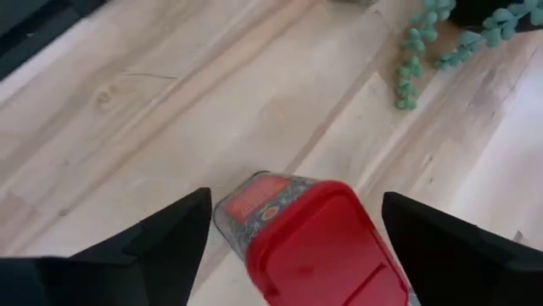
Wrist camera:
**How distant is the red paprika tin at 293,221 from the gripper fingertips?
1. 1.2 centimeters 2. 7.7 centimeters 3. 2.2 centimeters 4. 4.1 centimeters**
3

